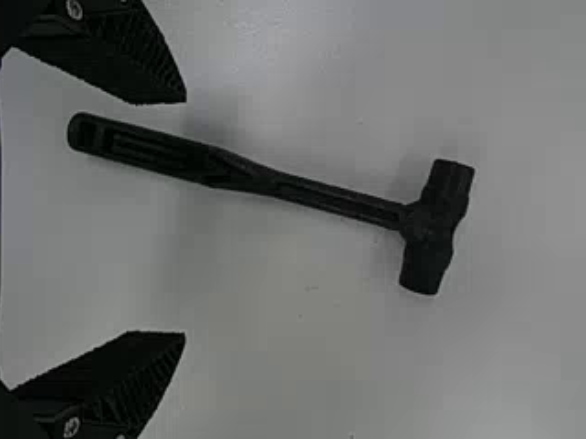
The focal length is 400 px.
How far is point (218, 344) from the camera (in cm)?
23.2
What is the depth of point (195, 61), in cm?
20.9
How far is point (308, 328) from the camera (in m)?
0.231
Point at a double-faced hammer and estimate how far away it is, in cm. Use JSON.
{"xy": [339, 200], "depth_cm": 21.0}
